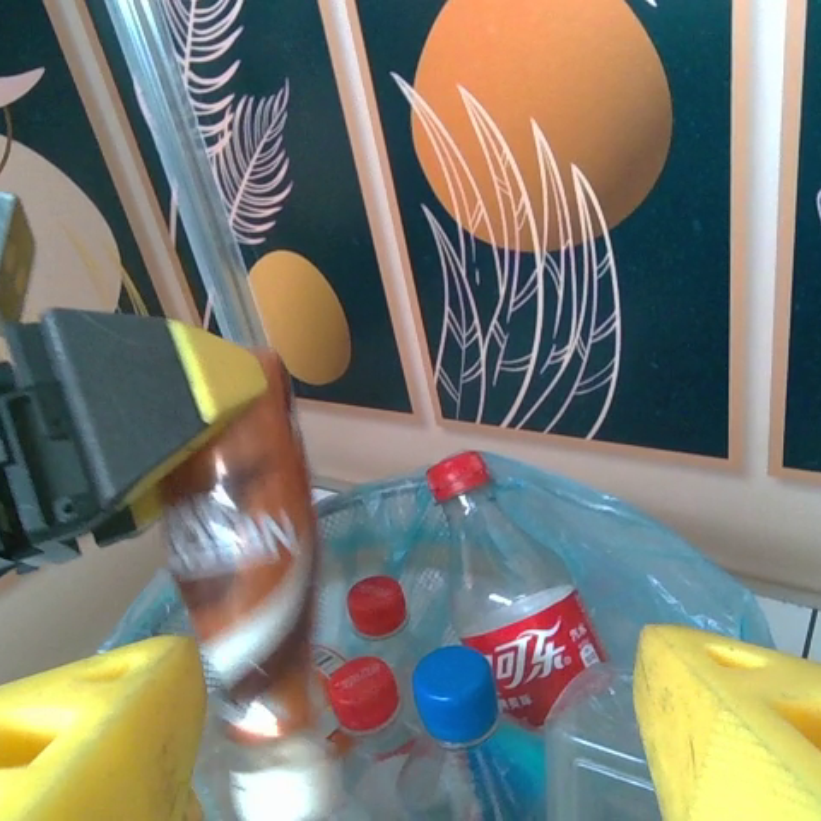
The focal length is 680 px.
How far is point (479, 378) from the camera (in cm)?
72.3
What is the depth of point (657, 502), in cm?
66.7
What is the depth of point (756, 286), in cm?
51.6
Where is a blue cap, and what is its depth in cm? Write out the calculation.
Position in the image: (452, 679)
Edge pixels: (416, 702), (494, 688)
Apparent size = sqrt((494 - 416)^2 + (702 - 688)^2) = 79 px
Real size ≈ 2.8 cm
Distance = focal length * real size / apparent size = 680 * 2.8 / 79 = 24.1 cm
